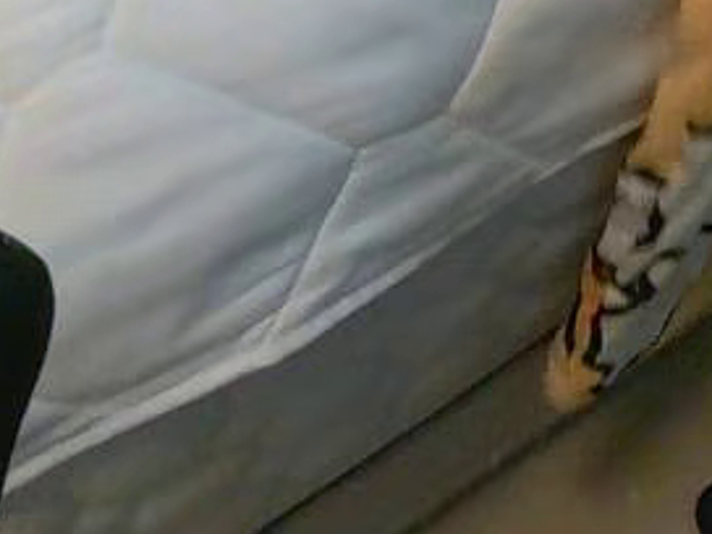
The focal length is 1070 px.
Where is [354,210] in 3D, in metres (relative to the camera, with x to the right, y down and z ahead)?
(0.000, -0.018, 0.355)

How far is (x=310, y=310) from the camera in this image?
36.9cm

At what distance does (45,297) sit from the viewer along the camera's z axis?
0.101 meters

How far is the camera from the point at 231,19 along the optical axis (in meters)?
0.325

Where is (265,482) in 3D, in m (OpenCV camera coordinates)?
(-0.040, 0.096, 0.482)

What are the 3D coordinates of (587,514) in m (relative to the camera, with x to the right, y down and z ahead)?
(0.176, 0.189, 0.846)

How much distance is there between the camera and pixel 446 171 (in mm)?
366

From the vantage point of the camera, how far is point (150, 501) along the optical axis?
0.417 meters

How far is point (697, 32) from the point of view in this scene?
36.5cm

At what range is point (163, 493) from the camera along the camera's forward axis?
420 millimetres

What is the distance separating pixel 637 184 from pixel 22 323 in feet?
1.145

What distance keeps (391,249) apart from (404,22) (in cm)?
8.0

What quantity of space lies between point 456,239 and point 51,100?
0.156 m

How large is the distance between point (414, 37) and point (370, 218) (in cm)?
6.2

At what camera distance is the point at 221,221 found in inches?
13.05

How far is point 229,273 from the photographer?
34.1cm
